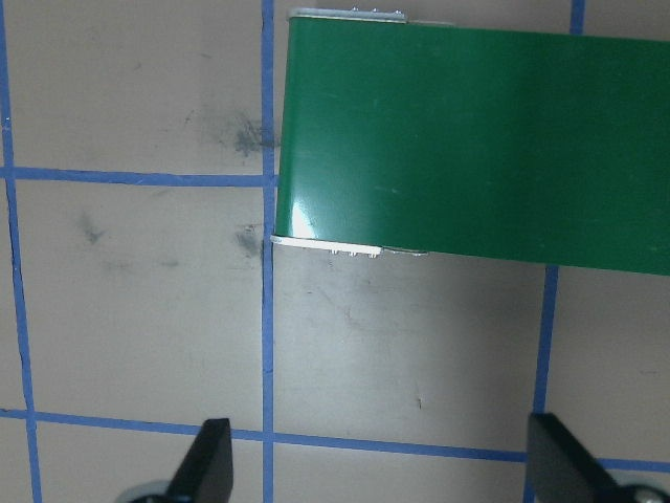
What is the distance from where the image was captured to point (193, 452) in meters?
0.124

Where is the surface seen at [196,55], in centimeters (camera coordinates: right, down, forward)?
(-12.0, -16.4, 40.7)

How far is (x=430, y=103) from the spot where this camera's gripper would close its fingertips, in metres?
0.236

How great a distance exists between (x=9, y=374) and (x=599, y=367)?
1.800ft

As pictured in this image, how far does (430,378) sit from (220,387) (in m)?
0.194

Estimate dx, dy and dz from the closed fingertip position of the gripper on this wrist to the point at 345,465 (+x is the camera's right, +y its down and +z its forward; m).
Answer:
(-0.006, 0.142, 0.290)

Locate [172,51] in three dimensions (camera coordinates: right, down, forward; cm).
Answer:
(-14.1, -16.8, 40.8)

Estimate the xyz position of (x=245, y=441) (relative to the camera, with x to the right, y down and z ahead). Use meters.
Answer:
(-0.089, 0.180, 0.457)

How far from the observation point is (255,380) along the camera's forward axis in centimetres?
44.7

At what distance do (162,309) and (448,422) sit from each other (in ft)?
0.915

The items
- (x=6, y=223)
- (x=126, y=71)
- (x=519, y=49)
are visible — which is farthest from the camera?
(x=6, y=223)

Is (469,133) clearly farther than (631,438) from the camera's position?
No

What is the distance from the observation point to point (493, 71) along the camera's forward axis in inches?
12.65

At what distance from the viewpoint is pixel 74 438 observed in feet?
1.561

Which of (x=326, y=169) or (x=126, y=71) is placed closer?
(x=326, y=169)

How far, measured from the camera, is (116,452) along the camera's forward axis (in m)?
0.473

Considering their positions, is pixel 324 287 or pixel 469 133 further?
pixel 324 287

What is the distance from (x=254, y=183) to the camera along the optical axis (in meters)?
0.418

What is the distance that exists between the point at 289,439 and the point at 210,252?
0.189 meters

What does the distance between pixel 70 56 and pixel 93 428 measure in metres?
0.346

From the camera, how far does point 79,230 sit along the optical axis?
44.2 centimetres

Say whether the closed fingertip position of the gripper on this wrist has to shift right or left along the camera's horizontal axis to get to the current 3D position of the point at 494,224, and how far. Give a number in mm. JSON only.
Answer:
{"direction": "right", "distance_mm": 94}

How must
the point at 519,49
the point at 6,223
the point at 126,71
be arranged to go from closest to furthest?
the point at 519,49 < the point at 126,71 < the point at 6,223

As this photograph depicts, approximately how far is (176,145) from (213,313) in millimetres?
153

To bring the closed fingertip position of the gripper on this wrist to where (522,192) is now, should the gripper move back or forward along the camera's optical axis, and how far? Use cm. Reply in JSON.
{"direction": "forward", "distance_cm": 16.8}

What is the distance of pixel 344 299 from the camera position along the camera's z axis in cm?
42.6

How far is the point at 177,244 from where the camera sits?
1.424 ft
